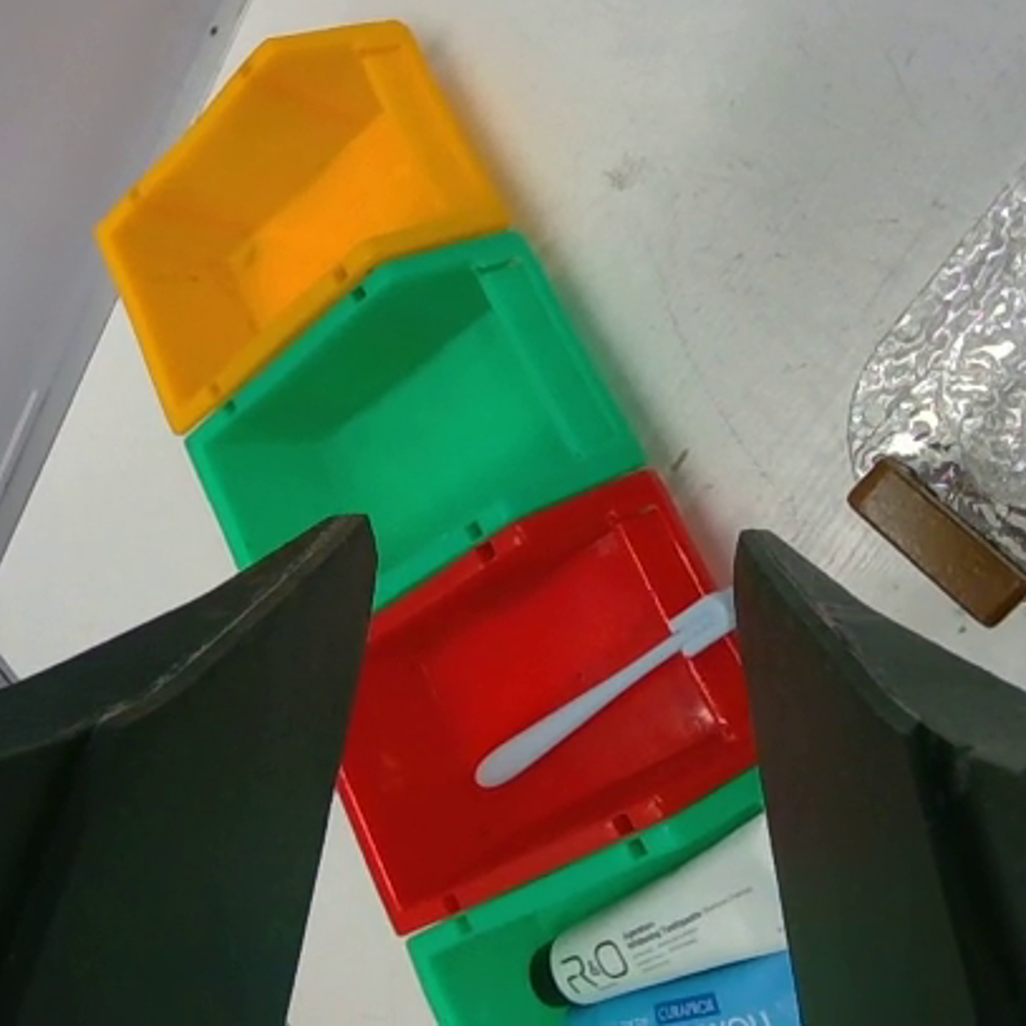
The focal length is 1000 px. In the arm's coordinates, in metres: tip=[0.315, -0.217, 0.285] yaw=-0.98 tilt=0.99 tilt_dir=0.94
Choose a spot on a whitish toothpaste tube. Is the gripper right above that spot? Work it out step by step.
Whitish toothpaste tube: pixel (714, 913)
Going straight down, the gripper lands at: (848, 500)
Offset right in the picture: about -0.059 m
Offset up in the picture: about -0.162 m
Picture right, in the arm's axes = (cos(yaw), sin(yaw)) = (cos(-0.98), sin(-0.98)) = (0.557, -0.830)
Picture up, in the arm's axes = (-sin(yaw), cos(yaw)) = (0.830, 0.557)
Move = offset right * picture right + offset up * picture up = -0.059 * (0.557, -0.830) + (-0.162) * (0.830, 0.557) = (-0.167, -0.041) m
Goal = tip + move = (0.315, -0.217) + (-0.167, -0.041) = (0.148, -0.258) m
Length of the move = sqrt((-0.167)^2 + (-0.041)^2) = 0.172 m
Lined up (within 0.02 m)? 0.172 >= 0.02, so no
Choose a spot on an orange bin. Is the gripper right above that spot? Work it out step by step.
Orange bin: pixel (326, 167)
Going straight down, the gripper lands at: (848, 500)
Offset right in the picture: about -0.285 m
Offset up in the picture: about 0.161 m
Picture right, in the arm's axes = (cos(yaw), sin(yaw)) = (cos(-0.98), sin(-0.98)) = (0.557, -0.830)
Picture up, in the arm's axes = (-sin(yaw), cos(yaw)) = (0.830, 0.557)
Move = offset right * picture right + offset up * picture up = -0.285 * (0.557, -0.830) + 0.161 * (0.830, 0.557) = (-0.025, 0.326) m
Goal = tip + move = (0.315, -0.217) + (-0.025, 0.326) = (0.290, 0.109) m
Length of the move = sqrt((-0.025)^2 + 0.326^2) = 0.327 m
Lined up (within 0.02 m)? 0.327 >= 0.02, so no
